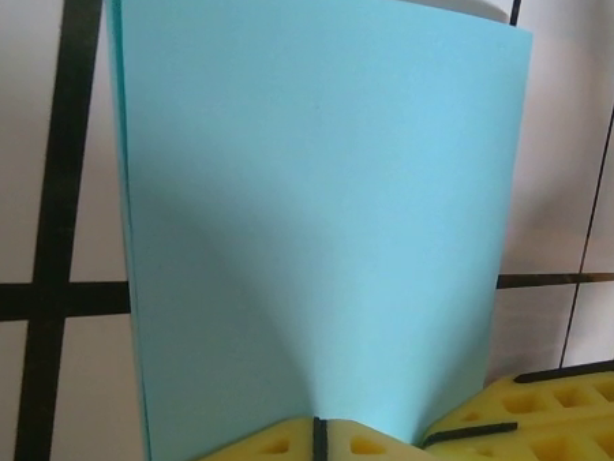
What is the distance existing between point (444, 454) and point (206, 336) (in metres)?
0.070

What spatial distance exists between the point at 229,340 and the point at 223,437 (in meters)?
0.015

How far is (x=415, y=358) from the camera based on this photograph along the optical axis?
10.6 centimetres

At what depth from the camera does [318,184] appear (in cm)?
7.7

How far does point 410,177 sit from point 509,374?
0.093 meters

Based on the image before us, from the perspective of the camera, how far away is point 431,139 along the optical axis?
0.320 feet

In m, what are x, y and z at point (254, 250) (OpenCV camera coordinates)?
(-0.007, 0.003, 0.072)

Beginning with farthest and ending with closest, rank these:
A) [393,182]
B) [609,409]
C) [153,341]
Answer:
[609,409] > [393,182] > [153,341]

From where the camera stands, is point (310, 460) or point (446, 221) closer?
point (310, 460)

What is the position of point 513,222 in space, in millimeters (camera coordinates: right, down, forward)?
(52, -2, 136)

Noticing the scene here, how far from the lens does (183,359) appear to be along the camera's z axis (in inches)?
2.66

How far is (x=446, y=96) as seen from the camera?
0.324 ft

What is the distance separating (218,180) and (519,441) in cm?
9.3

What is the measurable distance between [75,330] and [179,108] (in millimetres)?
27

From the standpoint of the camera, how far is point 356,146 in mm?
82

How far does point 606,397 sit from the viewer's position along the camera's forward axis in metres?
0.133

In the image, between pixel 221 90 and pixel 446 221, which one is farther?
pixel 446 221

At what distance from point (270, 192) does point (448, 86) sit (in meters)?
0.046

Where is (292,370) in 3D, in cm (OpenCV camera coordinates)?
(-0.2, 2.1, 8.1)

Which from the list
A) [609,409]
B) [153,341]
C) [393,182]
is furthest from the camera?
[609,409]

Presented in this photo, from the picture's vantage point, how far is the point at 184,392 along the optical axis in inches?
2.70

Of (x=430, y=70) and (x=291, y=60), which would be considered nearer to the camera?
(x=291, y=60)

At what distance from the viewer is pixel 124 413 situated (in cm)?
6.3
